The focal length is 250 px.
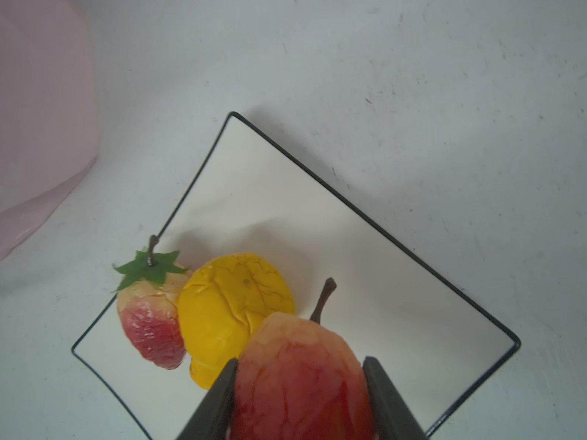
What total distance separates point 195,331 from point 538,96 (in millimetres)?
226

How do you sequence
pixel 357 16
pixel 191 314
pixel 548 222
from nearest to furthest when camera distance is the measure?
pixel 191 314
pixel 548 222
pixel 357 16

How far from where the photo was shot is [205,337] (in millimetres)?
118

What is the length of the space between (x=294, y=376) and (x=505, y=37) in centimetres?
21.4

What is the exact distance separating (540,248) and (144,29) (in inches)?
13.48

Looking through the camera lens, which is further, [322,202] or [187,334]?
[322,202]

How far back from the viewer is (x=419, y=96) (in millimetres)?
168

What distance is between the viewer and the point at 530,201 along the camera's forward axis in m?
0.150

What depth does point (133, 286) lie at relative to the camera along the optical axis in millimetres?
138

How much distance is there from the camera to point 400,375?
0.154 metres

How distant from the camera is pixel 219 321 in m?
0.117

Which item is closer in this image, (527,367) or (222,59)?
(527,367)

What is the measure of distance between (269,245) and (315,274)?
0.037 m

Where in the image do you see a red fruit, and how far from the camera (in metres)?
[297, 395], 0.067 metres

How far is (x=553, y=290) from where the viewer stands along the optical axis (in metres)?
0.144

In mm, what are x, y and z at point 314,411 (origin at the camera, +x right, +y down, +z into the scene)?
(5, 47, 66)

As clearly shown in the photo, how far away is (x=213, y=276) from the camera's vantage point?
0.409 feet

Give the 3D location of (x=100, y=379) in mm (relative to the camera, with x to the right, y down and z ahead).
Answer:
(-166, 128, 207)
